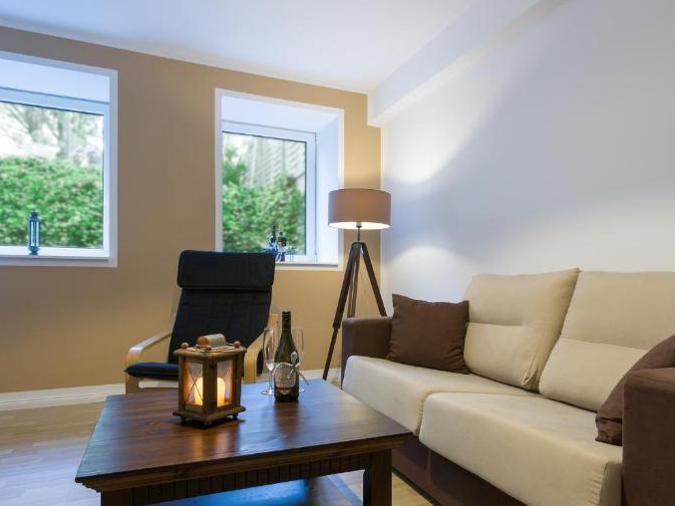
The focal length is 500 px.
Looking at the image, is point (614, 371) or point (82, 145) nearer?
point (614, 371)

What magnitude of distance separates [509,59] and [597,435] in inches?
91.3

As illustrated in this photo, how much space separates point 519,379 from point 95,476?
159 cm

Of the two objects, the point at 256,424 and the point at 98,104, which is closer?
the point at 256,424

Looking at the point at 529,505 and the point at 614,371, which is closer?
the point at 529,505

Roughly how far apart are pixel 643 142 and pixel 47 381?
12.2 feet

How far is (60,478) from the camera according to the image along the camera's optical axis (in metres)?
2.18

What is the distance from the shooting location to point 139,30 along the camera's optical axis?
349 cm

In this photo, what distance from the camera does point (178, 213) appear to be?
3.74 m

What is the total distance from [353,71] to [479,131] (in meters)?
1.32

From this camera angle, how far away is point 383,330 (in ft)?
8.69

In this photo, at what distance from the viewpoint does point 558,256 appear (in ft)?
8.09

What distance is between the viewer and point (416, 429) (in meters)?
1.83

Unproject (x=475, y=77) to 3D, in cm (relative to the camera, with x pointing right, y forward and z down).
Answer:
(89, 319, -111)

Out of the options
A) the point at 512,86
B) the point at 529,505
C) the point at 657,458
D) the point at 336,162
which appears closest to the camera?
the point at 657,458

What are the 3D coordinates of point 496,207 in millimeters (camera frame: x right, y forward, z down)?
(965, 2960, -270)

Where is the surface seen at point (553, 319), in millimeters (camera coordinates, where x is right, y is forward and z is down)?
(926, 2036, 284)

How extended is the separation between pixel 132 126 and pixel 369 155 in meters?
1.82

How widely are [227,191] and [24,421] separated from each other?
2.11 meters

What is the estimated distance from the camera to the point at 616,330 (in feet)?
5.48

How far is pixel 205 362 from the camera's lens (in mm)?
1413

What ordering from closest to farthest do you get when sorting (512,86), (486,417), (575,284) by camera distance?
(486,417)
(575,284)
(512,86)

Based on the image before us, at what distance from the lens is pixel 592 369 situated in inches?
64.7
